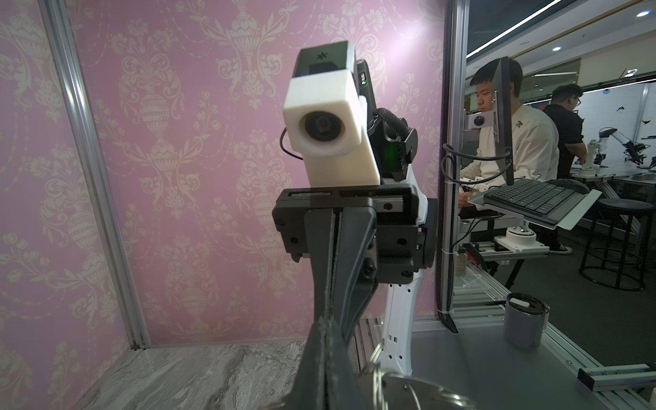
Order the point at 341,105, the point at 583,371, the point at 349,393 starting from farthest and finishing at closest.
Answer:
the point at 583,371
the point at 341,105
the point at 349,393

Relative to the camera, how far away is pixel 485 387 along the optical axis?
0.54m

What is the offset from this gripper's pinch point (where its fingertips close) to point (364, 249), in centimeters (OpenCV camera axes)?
(2.3, -2.5, 3.7)

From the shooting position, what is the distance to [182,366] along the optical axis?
2.154 feet

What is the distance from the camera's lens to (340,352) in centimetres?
7.4

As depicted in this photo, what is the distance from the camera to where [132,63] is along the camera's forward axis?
615 millimetres

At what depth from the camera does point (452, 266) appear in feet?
2.31

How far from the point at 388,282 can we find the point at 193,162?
2.225 feet

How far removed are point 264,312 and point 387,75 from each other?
776 millimetres

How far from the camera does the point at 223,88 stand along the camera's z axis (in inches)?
24.72

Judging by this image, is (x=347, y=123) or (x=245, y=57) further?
(x=245, y=57)

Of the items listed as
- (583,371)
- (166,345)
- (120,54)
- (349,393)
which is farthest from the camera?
(166,345)

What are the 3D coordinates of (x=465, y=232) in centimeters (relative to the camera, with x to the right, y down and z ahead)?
(40.8, 8.5, 67.1)

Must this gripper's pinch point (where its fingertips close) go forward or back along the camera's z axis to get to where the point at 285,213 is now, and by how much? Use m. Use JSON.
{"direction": "forward", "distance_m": 0.066}

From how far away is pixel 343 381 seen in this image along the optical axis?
0.209 ft

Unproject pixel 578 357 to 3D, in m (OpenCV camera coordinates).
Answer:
(0.647, 0.373, 0.587)

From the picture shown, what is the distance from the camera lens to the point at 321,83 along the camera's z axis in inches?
4.00

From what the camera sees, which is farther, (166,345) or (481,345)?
(166,345)

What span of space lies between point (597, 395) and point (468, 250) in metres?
0.56

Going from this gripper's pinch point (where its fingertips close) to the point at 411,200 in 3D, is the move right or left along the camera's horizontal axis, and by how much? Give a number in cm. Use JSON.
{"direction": "right", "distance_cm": 5.8}

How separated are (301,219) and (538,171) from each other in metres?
1.45

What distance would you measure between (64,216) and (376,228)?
2.710 ft

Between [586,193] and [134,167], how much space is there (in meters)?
1.29

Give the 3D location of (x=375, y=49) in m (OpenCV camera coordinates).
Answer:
(0.131, -0.372, 0.604)

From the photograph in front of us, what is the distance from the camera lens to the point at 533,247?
1.03 metres

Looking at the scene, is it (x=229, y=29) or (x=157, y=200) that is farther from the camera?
(x=157, y=200)

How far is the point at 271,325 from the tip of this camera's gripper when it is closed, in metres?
0.79
